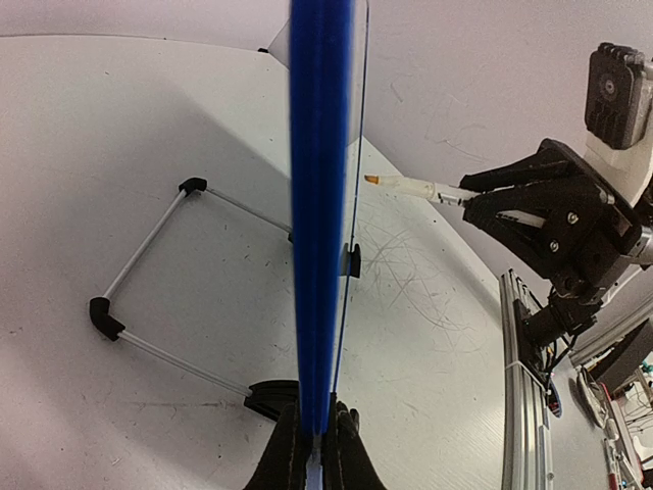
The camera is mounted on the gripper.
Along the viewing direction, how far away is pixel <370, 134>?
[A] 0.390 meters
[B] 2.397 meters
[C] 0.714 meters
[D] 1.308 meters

[C]

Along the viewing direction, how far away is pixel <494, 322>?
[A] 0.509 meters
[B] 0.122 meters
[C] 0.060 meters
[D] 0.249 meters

[A]

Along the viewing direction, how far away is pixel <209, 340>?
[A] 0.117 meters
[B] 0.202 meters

[B]

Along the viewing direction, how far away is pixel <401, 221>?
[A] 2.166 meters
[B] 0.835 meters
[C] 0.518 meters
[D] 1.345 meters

[C]

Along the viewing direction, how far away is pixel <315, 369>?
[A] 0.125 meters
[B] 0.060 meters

[B]

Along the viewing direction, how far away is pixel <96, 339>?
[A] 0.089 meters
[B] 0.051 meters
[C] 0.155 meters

[C]

